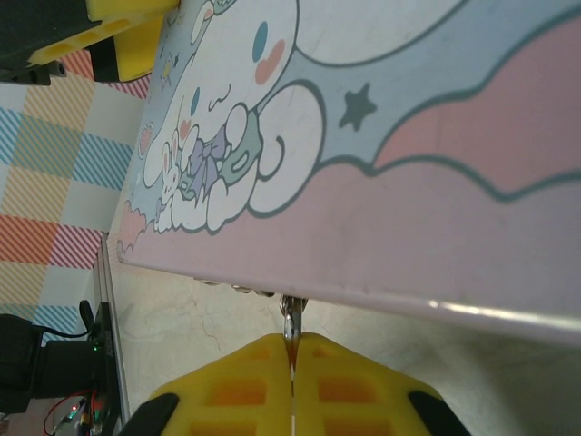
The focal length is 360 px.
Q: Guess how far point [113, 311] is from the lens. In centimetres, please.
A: 47.2 centimeters.
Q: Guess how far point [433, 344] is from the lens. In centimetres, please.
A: 10.5 centimeters.
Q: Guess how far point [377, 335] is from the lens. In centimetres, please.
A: 12.3 centimeters.
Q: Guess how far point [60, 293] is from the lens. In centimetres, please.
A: 68.9 centimeters.
